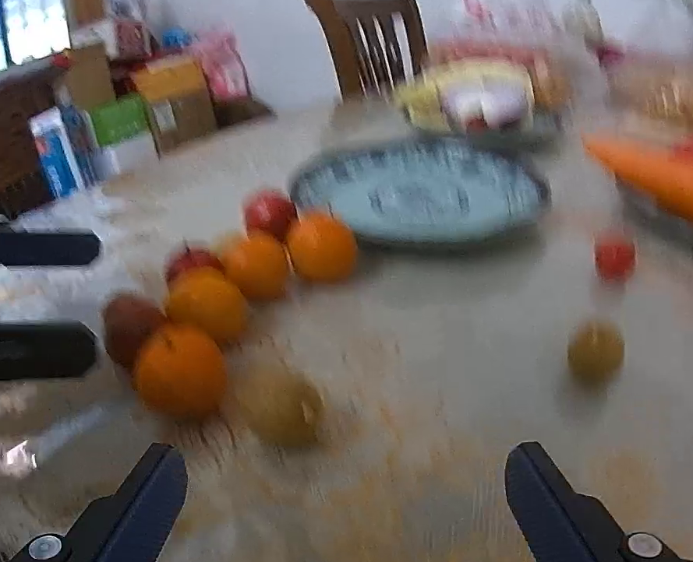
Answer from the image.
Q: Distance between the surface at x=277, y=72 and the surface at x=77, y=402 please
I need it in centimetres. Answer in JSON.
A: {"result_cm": 176.0}
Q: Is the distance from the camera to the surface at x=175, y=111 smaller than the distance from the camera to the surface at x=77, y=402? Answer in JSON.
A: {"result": false}
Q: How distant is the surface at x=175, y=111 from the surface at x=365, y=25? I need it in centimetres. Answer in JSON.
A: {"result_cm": 102.3}
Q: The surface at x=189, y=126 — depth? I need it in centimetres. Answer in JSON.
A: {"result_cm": 175.6}
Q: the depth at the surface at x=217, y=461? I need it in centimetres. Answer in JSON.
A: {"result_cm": 15.7}
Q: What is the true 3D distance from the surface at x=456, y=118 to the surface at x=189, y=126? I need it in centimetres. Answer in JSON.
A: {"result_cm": 157.7}
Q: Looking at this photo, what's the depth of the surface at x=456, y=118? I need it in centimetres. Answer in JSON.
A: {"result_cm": 43.0}
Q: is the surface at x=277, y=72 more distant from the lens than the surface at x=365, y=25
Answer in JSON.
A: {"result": true}
